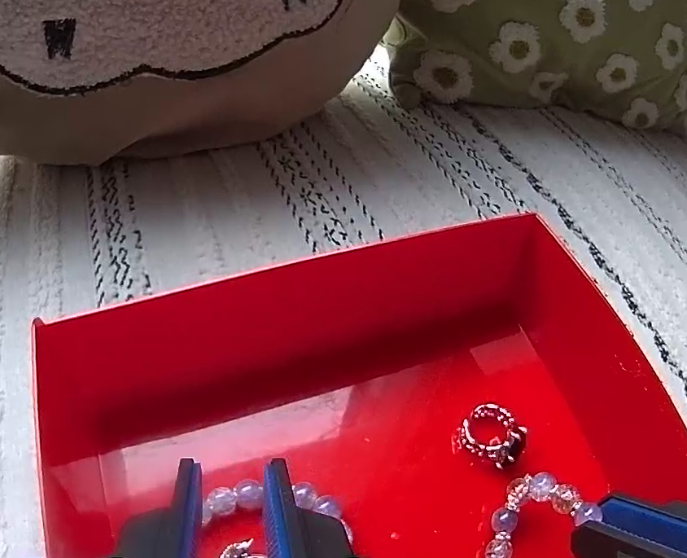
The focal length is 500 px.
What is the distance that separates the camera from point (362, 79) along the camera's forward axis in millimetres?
390

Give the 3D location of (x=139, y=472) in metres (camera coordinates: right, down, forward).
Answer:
(-0.072, 0.070, 0.159)

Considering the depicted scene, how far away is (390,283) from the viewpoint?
0.191m

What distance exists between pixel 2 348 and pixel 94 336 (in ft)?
0.279

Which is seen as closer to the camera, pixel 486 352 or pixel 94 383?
pixel 94 383

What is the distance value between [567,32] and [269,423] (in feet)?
1.182

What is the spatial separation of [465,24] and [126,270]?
28.7 cm

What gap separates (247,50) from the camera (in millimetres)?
246

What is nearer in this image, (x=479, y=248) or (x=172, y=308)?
(x=172, y=308)

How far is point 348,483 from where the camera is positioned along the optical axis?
169mm

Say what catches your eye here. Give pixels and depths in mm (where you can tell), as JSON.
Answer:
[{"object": "red tray", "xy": [272, 314], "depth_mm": 175}, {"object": "dark metal ring", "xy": [487, 432]}]

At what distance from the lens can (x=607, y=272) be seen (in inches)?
10.66

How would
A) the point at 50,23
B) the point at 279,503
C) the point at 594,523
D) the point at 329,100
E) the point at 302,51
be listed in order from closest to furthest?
the point at 279,503, the point at 594,523, the point at 50,23, the point at 302,51, the point at 329,100

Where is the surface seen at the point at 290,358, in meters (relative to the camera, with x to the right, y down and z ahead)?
(-0.020, 0.031, 0.192)

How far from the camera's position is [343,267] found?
0.176 m

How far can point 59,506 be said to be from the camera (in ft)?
0.342

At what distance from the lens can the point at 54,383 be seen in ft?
0.438

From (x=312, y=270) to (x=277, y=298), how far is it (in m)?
0.015
